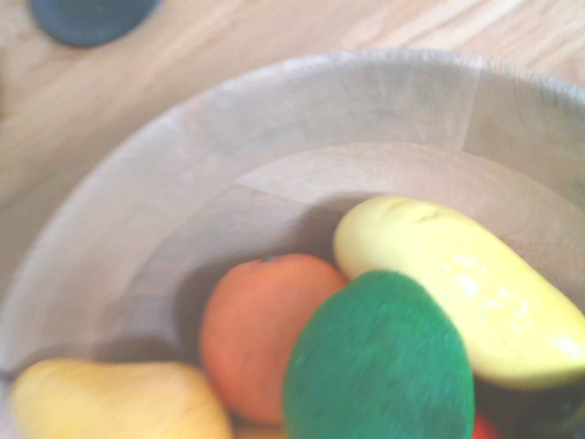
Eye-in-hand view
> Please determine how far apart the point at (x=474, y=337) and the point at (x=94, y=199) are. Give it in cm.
My estimate is 16.0 centimeters.
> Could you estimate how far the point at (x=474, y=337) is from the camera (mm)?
The depth is 200 millimeters.
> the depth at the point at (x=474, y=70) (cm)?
Depth: 21.0 centimeters.
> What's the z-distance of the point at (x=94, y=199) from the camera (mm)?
Its depth is about 233 millimeters.
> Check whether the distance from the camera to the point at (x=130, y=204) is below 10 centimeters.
no
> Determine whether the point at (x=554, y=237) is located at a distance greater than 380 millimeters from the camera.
no
